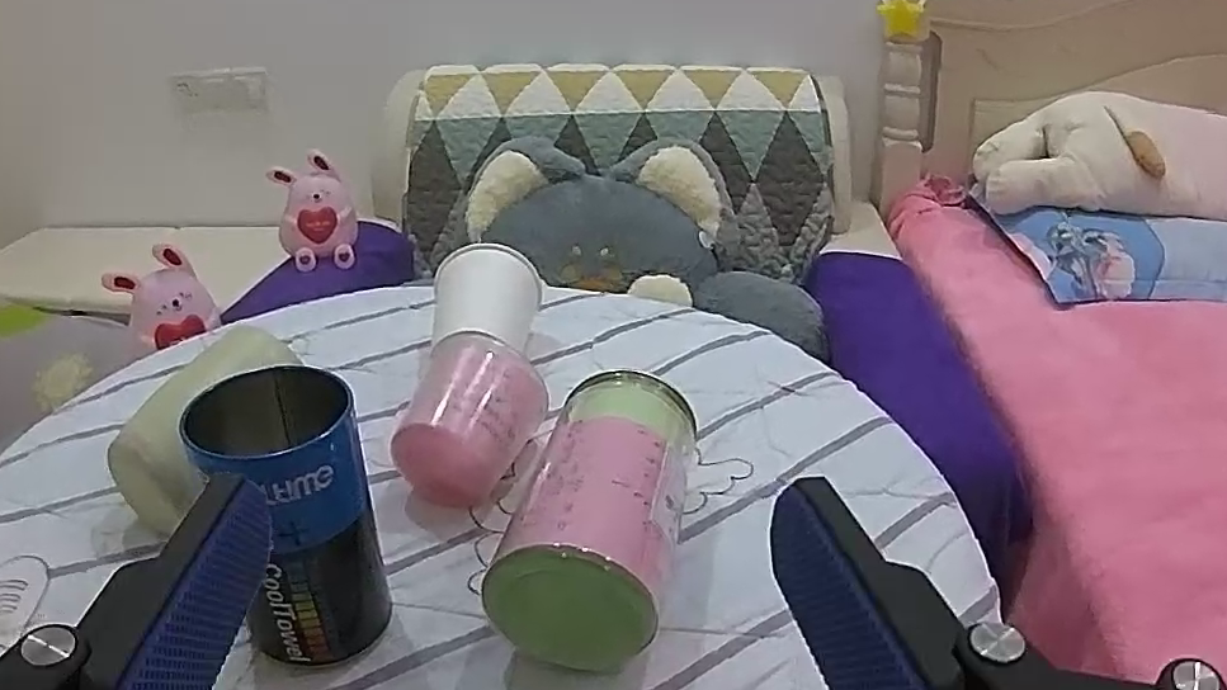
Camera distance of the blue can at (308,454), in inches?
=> around 9.8 in
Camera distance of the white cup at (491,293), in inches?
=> around 19.2 in
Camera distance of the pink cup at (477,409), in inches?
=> around 14.8 in
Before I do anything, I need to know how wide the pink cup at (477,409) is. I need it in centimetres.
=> around 5.8 cm
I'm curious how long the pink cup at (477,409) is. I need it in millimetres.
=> around 87 mm
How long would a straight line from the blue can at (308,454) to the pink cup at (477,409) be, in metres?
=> around 0.136 m
